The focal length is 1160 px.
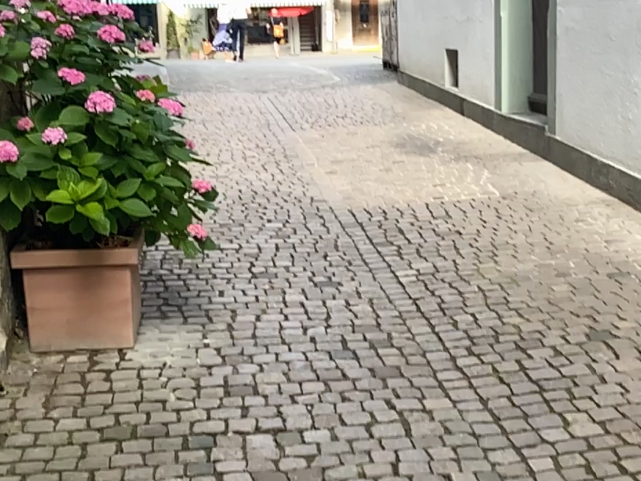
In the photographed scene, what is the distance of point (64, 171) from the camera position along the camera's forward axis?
4020mm

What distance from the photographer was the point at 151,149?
427 cm

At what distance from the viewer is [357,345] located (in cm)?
436

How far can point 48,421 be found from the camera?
3.69 m

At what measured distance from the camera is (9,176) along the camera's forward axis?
403cm

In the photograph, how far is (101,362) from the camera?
14.0ft

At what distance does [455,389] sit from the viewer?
3.91 metres

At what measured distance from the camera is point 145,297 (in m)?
5.00

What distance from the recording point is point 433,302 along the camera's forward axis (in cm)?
487
